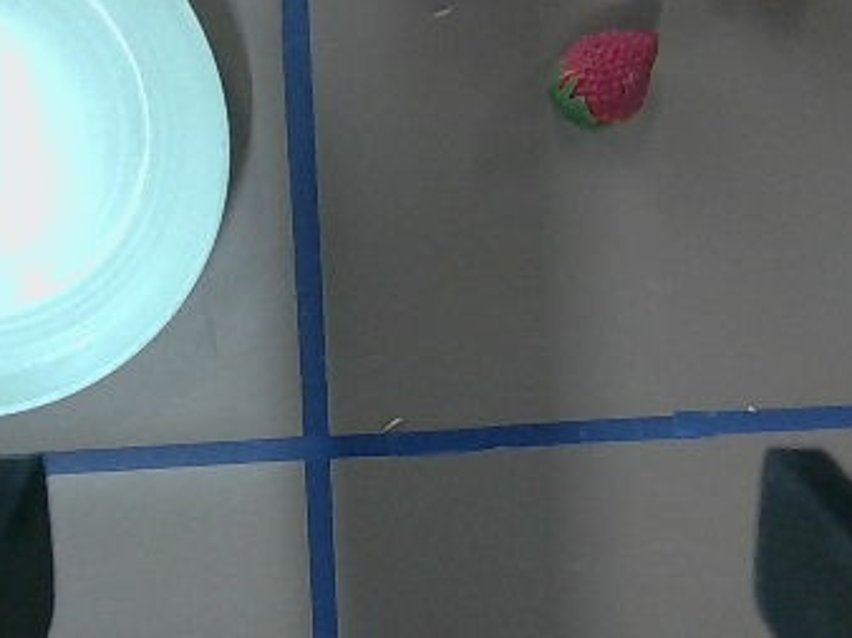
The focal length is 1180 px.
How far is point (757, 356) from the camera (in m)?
0.45
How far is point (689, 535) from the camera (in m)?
0.47
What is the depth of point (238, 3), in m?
0.41
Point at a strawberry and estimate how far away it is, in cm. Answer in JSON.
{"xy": [603, 87], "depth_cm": 39.2}
